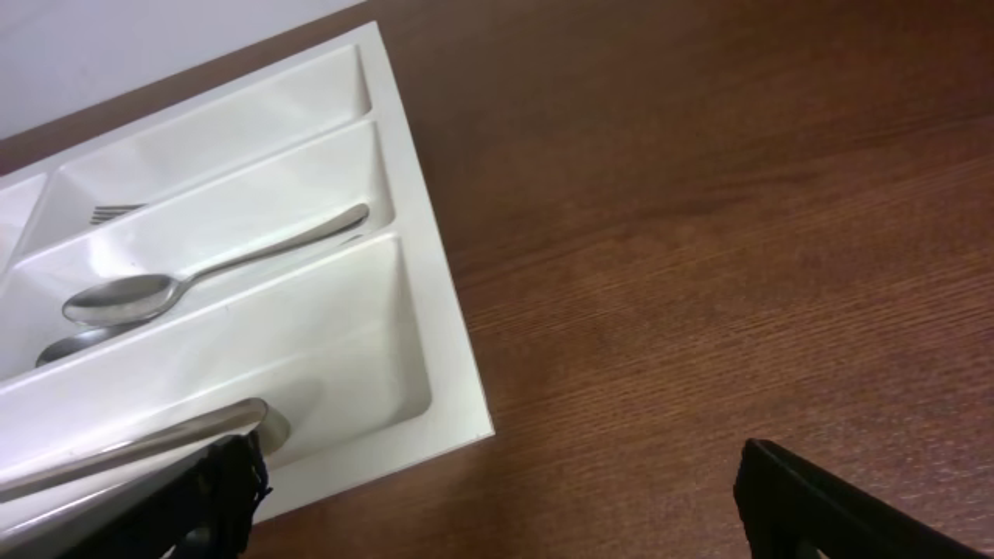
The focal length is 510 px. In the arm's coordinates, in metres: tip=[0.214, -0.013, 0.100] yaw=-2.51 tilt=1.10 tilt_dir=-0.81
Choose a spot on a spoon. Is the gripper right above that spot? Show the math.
Spoon: pixel (135, 297)
Going straight down, the gripper lands at: (569, 557)
Gap right in the picture ≈ -0.252 m
Gap up in the picture ≈ 0.146 m
Picture right, in the arm's axes = (cos(yaw), sin(yaw)) = (cos(-2.51), sin(-2.51)) = (-0.807, -0.590)
Picture up, in the arm's axes = (-sin(yaw), cos(yaw)) = (0.590, -0.807)
Move = gap right × picture right + gap up × picture up = -0.252 × (-0.807, -0.590) + 0.146 × (0.590, -0.807) = (0.290, 0.031) m
Goal = tip + move = (0.214, -0.013) + (0.290, 0.031) = (0.504, 0.018) m
Distance to move = √(0.290² + 0.031²) = 0.292 m
Lined up (within 0.02 m)? 0.292 ≥ 0.02, so no
